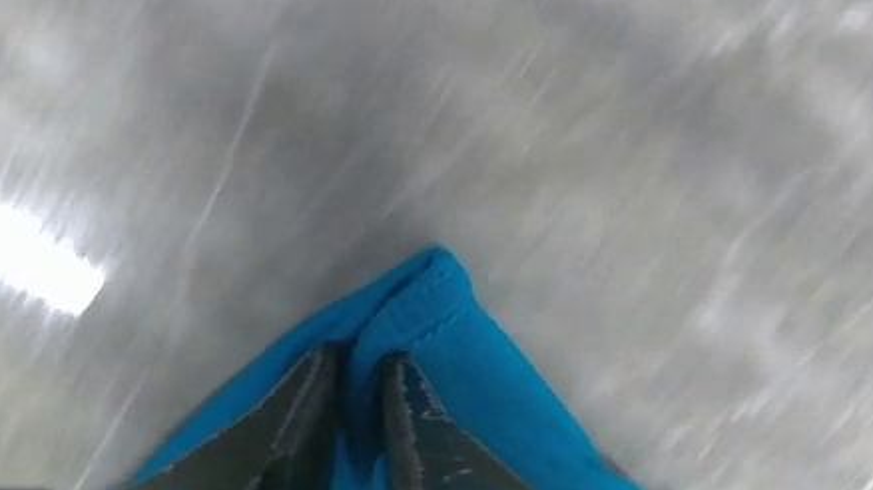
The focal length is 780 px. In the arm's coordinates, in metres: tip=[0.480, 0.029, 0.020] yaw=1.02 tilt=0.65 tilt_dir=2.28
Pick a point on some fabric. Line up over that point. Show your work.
Fabric: at (421, 309)
Where the gripper would land: (358, 366)
Error right in the picture ≈ 0.012 m
Error up in the picture ≈ 0.011 m
Picture right, in the arm's axes = (cos(yaw), sin(yaw)) = (cos(1.02), sin(1.02)) = (0.523, 0.852)
Picture up, in the arm's axes = (-sin(yaw), cos(yaw)) = (-0.852, 0.523)
Move = error right × picture right + error up × picture up = 0.012 × (0.523, 0.852) + 0.011 × (-0.852, 0.523) = (-0.003, 0.016) m
Target = tip + move = (0.480, 0.029) + (-0.003, 0.016) = (0.477, 0.045) m
Length of the move = √((-0.003)² + 0.016²) = 0.016 m
Lined up to begin with (within 0.02 m)? 0.016 < 0.02, so yes
